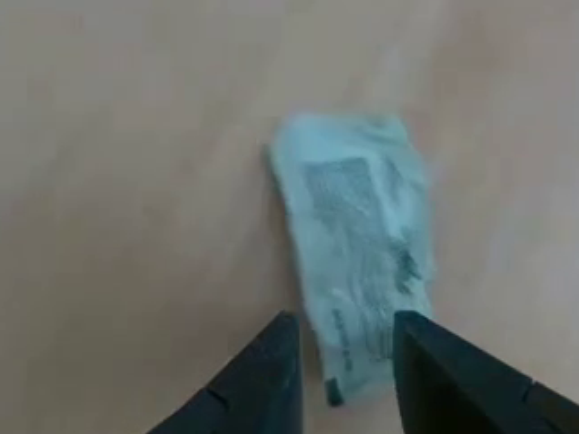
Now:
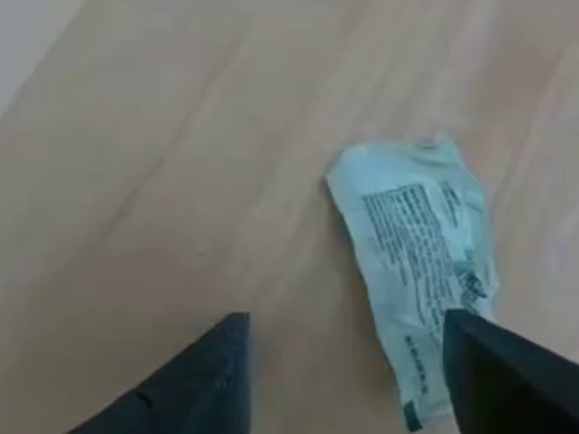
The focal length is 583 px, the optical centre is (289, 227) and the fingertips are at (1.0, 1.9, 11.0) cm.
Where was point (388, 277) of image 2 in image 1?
[322, 248]
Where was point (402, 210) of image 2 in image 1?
[342, 183]
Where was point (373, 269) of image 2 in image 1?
[307, 238]
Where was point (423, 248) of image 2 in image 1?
[360, 222]
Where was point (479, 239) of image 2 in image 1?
[418, 219]
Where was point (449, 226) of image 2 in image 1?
[388, 203]
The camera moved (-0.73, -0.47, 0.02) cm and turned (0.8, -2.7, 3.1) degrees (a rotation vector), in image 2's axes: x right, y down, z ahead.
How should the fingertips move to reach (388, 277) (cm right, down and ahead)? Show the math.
Match in image 1: (322, 248)
Lens distortion: small
With the camera's turn undone = (322, 248) rotated by (-0.8, 2.7, -3.1) degrees = (351, 254)
Shift in x = 351 - 388 = -37 px
Pixels from centre = 351 - 289 = 62 px
Depth = (focal length × move right - pixels from centre × move ahead) / shift = (583 × (-0.73) - 62 × 0.02) / (-37) = (-425.59 - 1.24) / (-37) = -426.83 / (-37) = 11.5 cm
Right of the camera = (x - centre x) × depth / focal length = (388 - 289) × 11.5 / 583 = 2.0 cm
Down from the camera = (y - centre y) × depth / focal length = (277 - 227) × 11.5 / 583 = 1.0 cm
From the fingertips = (right, down, depth) - fingertips = (2.0, 1.0, 11.5) - (1.0, 1.9, 11.0) = (1.0, -0.9, 0.5) cm
Is that point where the fingertips would close? maybe
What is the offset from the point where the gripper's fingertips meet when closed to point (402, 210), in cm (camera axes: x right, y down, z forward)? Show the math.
Match in image 1: (342, 183)
Lens distortion: small
With the camera's turn undone = (342, 183) rotated by (-0.8, 2.7, -3.1) degrees = (368, 187)
Shift in x = 368 - 402 = -34 px
Pixels from centre = 368 - 289 = 79 px
Depth = (focal length × move right - pixels from centre × move ahead) / shift = (583 × (-0.73) - 79 × 0.02) / (-34) = (-425.59 - 1.58) / (-34) = -427.17 / (-34) = 12.6 cm
Right of the camera = (x - centre x) × depth / focal length = (402 - 289) × 12.6 / 583 = 2.4 cm
Down from the camera = (y - centre y) × depth / focal length = (210 - 227) × 12.6 / 583 = -0.4 cm
From the fingertips = (right, down, depth) - fingertips = (2.4, -0.4, 12.6) - (1.0, 1.9, 11.0) = (1.4, -2.3, 1.6) cm
Is that point where the fingertips would close? no
